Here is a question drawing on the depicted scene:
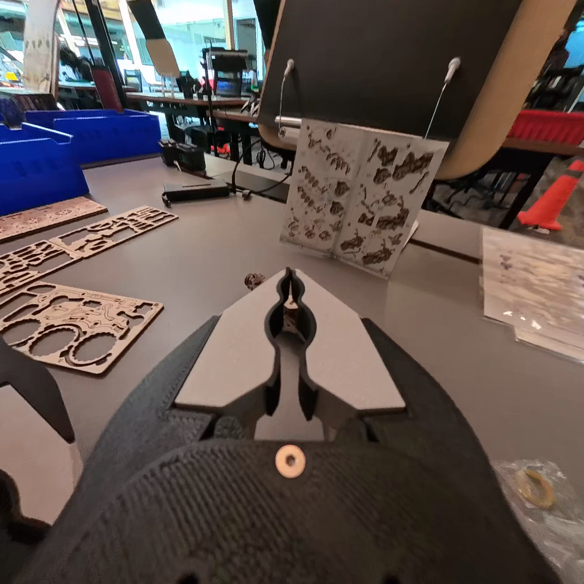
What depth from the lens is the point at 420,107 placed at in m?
0.280

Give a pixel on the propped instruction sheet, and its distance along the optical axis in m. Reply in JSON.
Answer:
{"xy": [360, 202], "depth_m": 0.325}

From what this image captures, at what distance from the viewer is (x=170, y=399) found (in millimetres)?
65

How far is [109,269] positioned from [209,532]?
1.209 feet

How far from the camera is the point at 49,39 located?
2.666 ft

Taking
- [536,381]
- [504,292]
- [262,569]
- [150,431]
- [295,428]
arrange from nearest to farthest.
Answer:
1. [262,569]
2. [150,431]
3. [295,428]
4. [536,381]
5. [504,292]

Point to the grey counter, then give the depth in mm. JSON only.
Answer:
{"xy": [202, 262], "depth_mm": 344}

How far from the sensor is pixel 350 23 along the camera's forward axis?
1.005 feet

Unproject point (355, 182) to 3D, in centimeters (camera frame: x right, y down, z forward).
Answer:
(8.3, -14.3, 32.0)

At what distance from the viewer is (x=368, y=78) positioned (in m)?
0.302

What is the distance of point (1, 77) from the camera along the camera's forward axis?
399.8 cm

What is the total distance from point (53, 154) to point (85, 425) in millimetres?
516

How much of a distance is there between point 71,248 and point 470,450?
1.551 ft

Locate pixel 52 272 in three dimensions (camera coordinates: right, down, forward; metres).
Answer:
(-0.302, -0.025, 0.308)

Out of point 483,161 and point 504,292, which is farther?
point 504,292

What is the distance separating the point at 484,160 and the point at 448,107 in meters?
0.070

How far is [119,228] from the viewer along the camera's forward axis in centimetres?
39.8

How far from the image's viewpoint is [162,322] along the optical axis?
0.841 ft

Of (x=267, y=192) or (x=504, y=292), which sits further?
(x=267, y=192)
